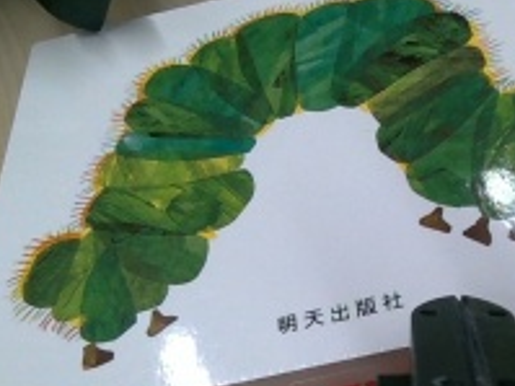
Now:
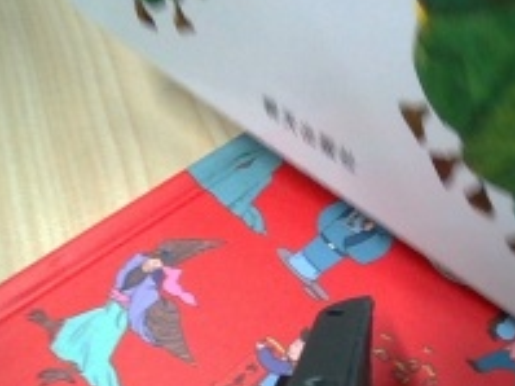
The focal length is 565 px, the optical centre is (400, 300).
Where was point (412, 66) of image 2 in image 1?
moved
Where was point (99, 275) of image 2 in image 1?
hidden
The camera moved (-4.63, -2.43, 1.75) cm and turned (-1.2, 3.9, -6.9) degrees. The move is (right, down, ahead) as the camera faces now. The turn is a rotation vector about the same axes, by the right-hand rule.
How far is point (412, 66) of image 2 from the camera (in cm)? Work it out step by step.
In image 1: it moved, so can't triangulate
Depth by eye: about 8.8 cm
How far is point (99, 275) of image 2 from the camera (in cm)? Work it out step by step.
In image 1: hidden, so can't triangulate
Depth by eye: about 12.7 cm
